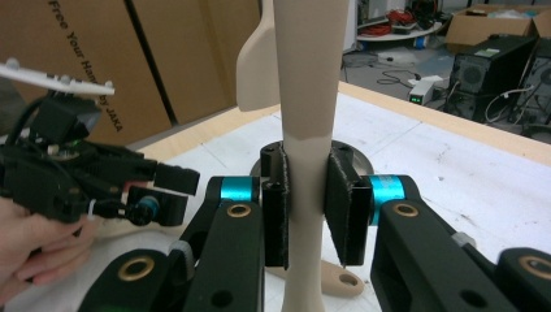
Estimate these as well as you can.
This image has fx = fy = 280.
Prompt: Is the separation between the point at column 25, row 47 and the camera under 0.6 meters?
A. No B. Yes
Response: A

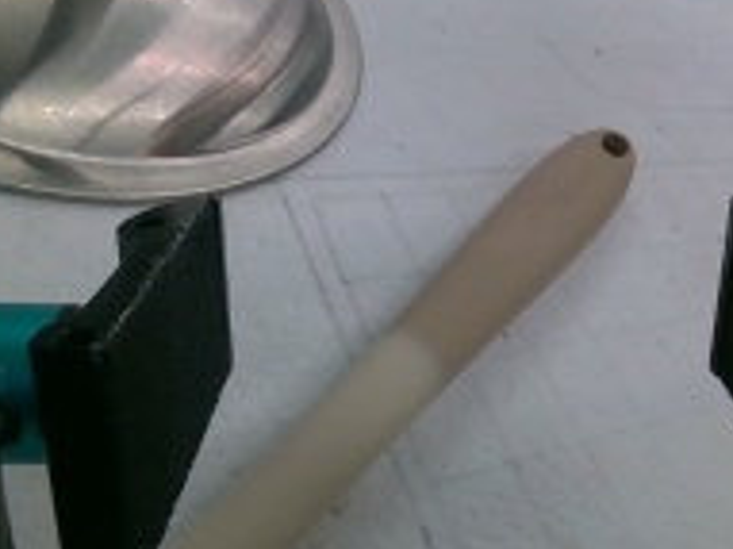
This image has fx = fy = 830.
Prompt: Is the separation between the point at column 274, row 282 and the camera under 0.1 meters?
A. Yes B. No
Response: B

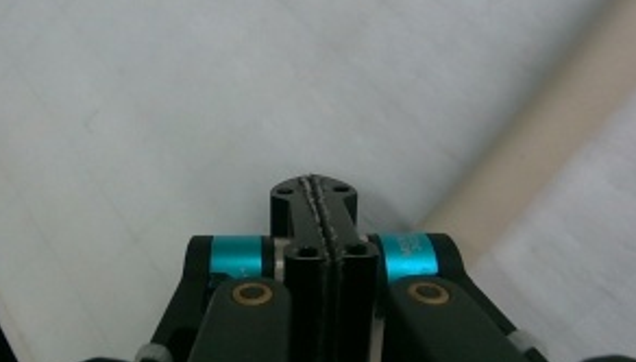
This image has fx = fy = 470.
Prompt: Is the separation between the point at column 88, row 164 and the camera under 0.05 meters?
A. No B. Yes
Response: A

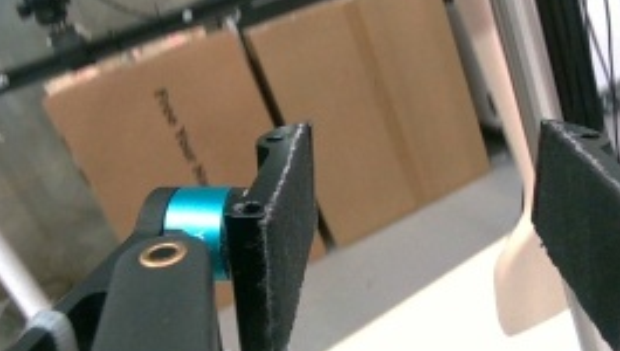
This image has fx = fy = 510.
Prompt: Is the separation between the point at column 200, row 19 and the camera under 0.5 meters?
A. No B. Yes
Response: A

